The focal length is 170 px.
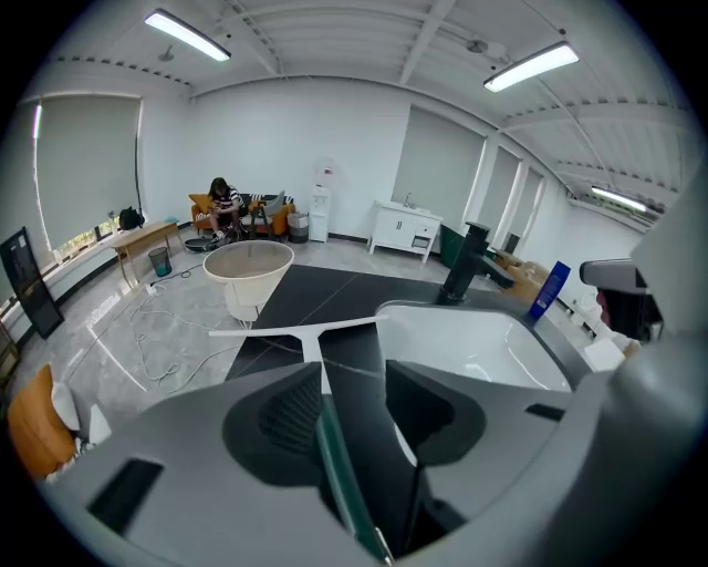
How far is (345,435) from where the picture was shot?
0.118 meters

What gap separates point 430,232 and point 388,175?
112.2 cm

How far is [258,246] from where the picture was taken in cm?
125.6

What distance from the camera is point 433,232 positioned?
2.375 meters

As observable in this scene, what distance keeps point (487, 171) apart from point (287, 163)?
137.10 inches

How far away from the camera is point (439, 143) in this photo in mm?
2097

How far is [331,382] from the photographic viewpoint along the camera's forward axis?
162 mm

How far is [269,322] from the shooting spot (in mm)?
222

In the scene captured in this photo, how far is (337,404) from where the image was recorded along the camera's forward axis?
0.143m

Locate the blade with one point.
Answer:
(266, 329)

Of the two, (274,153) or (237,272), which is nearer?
(237,272)

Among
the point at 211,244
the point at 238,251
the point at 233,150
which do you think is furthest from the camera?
the point at 233,150

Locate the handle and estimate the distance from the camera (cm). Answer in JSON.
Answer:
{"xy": [312, 352], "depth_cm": 16.5}

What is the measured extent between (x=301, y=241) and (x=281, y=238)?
1.062 feet

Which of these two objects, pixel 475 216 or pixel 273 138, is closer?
pixel 273 138

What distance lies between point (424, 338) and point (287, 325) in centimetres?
27.0

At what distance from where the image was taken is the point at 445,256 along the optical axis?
2.662 m

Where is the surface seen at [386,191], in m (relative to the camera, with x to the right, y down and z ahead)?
(0.522, -1.494, 2.500)

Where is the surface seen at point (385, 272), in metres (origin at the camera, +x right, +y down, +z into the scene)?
(0.392, -0.121, 2.090)
